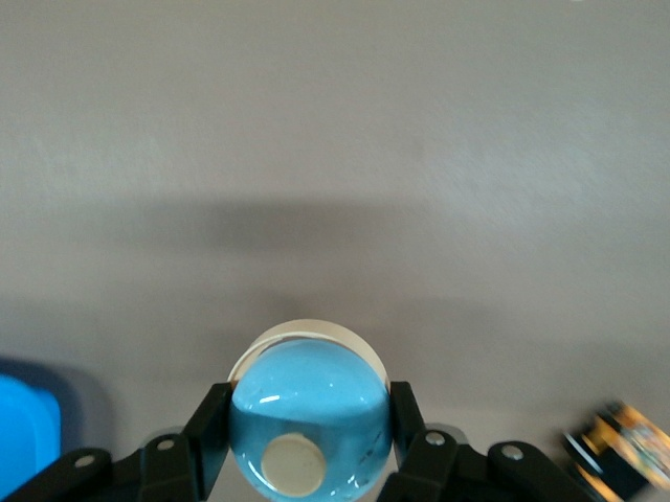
Q1. Need depth of the spot at pixel x=452, y=65 from the camera.
A1. Approx. 9 inches

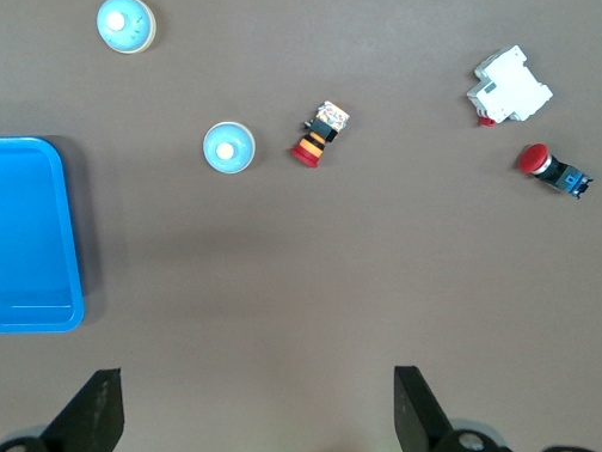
Q2. Need depth of the spot at pixel x=71, y=388 from the camera.
A2. Approx. 27 inches

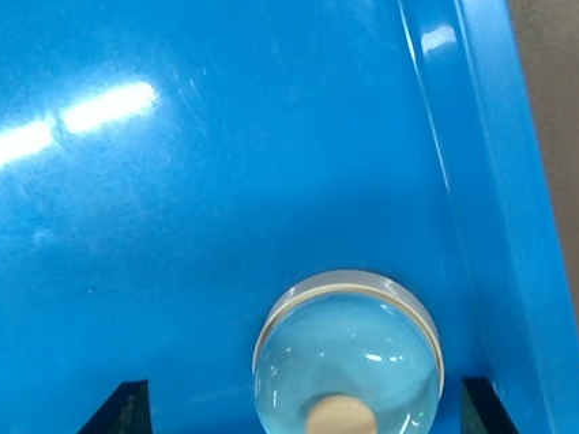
Q3. Need depth of the spot at pixel x=399, y=384 from the camera.
A3. Approx. 6 inches

